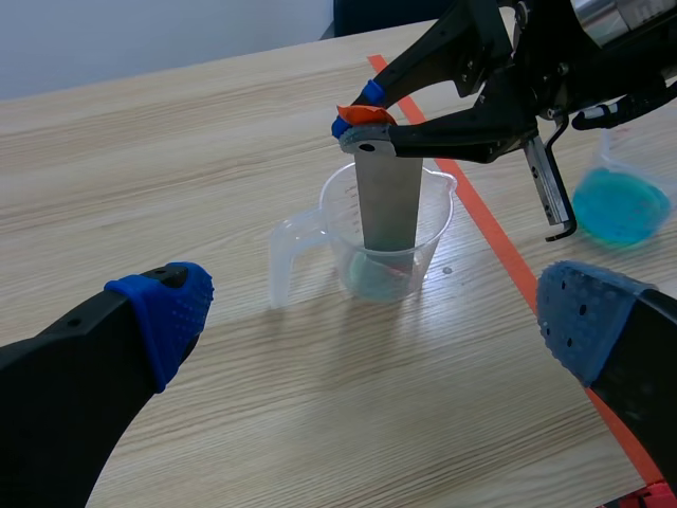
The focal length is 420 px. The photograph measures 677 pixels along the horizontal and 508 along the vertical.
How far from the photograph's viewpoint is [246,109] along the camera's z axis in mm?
495

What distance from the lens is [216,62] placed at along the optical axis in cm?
55.4

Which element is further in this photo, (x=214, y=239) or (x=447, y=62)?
(x=214, y=239)

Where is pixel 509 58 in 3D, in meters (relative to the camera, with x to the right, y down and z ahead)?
(0.083, -0.102, 0.205)

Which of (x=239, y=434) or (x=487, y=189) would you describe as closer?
(x=239, y=434)

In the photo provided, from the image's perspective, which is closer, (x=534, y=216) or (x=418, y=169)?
(x=418, y=169)

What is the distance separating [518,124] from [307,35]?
39.28 inches

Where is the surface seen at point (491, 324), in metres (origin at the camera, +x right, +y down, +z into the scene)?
(0.119, 0.049, 0.331)

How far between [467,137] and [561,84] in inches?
2.00

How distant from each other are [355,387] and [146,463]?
0.497 ft

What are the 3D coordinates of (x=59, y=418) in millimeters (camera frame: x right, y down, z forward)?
(-46, 25, 67)

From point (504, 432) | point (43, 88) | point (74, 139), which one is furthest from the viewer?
point (43, 88)

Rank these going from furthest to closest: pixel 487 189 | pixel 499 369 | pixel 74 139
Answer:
pixel 74 139
pixel 487 189
pixel 499 369

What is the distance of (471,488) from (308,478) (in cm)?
10.6

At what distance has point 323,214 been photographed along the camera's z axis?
0.292 metres

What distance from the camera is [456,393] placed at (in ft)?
0.987

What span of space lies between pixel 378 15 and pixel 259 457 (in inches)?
24.10

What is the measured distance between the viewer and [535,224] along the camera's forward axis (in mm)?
387

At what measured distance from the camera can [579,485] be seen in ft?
0.871

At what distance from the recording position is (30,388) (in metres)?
0.062

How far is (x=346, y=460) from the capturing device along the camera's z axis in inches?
10.92

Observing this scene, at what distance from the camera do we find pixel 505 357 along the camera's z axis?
1.034 ft

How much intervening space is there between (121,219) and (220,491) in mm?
269
